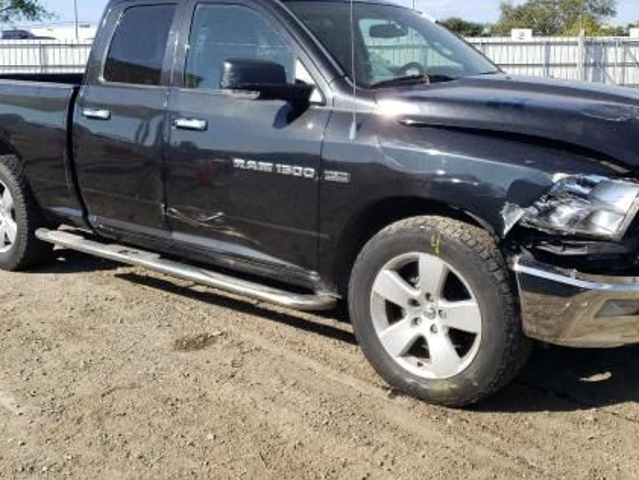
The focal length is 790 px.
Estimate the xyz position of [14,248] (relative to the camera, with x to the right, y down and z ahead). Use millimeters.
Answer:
(-2232, 59, 5859)

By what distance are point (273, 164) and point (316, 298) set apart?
0.72m

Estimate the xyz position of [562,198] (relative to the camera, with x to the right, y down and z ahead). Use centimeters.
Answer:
(100, -17, 324)

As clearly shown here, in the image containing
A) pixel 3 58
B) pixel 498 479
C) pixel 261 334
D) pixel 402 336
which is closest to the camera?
pixel 498 479

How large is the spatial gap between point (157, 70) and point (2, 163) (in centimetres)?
174

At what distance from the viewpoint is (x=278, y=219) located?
418 cm

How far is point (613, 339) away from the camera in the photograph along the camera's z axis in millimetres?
3353

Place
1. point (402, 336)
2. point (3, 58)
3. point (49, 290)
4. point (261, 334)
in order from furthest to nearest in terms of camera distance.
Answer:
1. point (3, 58)
2. point (49, 290)
3. point (261, 334)
4. point (402, 336)

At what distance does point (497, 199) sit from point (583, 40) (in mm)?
26039

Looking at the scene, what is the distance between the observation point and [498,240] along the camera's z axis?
11.2 feet

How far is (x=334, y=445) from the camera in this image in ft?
11.1

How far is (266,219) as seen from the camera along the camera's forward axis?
4.22 meters

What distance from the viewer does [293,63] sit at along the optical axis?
13.6 feet

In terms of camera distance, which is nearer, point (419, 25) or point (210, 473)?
point (210, 473)

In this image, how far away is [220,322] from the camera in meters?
4.84

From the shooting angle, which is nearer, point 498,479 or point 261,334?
point 498,479

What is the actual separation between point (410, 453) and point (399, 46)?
92.4 inches

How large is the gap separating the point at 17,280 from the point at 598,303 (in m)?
4.19

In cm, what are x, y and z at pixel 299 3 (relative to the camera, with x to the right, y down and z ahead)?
(-11, -133, 442)

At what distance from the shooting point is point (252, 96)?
418cm

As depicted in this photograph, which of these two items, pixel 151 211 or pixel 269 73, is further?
pixel 151 211

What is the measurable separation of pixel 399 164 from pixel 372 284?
23.2 inches

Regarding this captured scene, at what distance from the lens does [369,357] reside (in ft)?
12.8
